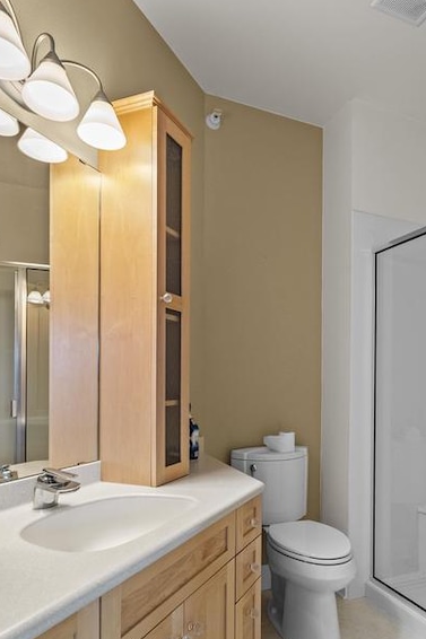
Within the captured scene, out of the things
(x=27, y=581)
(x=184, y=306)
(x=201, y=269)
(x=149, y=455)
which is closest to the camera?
(x=27, y=581)

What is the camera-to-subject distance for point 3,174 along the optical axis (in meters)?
1.48

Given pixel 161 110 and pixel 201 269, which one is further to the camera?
pixel 201 269

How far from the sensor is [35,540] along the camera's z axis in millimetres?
1166

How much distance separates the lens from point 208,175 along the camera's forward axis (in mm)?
2607

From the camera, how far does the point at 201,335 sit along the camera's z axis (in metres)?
2.46

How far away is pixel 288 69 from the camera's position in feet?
8.00

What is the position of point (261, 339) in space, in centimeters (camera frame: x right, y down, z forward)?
(27, 12, 258)

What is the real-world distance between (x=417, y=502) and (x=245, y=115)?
2220 millimetres

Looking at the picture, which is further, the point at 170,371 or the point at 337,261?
the point at 337,261

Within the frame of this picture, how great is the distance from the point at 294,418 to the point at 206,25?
187 centimetres

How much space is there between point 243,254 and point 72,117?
4.01 ft

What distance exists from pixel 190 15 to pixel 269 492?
6.89 ft

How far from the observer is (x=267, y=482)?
2239 mm

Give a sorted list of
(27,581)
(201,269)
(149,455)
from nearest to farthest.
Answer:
(27,581), (149,455), (201,269)

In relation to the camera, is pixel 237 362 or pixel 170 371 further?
pixel 237 362

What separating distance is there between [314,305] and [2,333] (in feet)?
5.84

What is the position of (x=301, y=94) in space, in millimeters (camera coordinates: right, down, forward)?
(472, -1136, 2606)

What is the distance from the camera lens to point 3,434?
4.55ft

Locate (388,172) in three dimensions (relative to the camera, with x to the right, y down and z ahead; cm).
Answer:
(97, -79, 265)

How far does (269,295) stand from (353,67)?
114 centimetres

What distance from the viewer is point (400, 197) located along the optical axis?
266 centimetres

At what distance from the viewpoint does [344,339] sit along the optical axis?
2.51 metres
